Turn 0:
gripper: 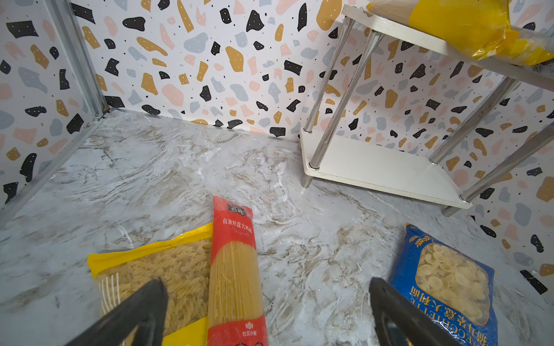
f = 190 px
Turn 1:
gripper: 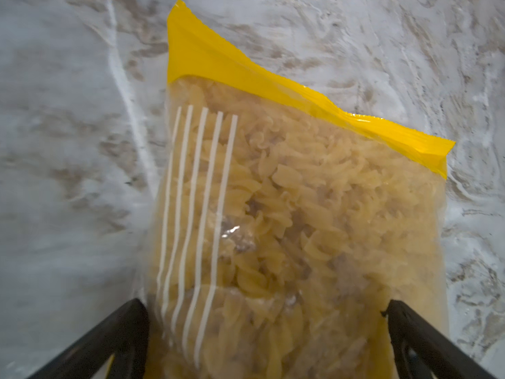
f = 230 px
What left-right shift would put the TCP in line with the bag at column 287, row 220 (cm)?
0.8 cm to the right
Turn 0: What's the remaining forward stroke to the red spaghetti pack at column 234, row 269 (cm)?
14.2 cm
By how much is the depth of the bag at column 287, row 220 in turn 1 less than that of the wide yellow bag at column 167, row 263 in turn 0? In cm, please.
17.5 cm
